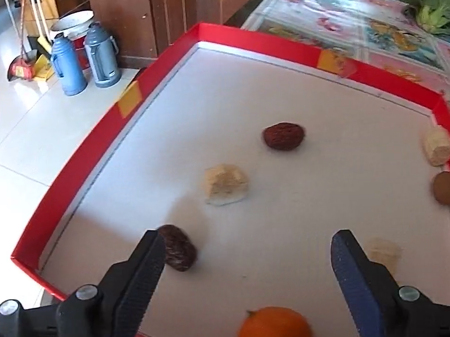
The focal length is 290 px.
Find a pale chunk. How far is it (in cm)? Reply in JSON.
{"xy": [224, 185], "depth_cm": 15.5}
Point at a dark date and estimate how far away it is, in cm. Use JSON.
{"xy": [179, 248], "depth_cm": 13.2}
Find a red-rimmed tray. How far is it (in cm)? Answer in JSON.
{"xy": [69, 190], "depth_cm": 14.6}
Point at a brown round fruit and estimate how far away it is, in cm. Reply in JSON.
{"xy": [447, 187], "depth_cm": 17.4}
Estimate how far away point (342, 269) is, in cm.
9.8
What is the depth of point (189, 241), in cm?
13.8
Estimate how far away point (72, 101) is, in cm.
135.1
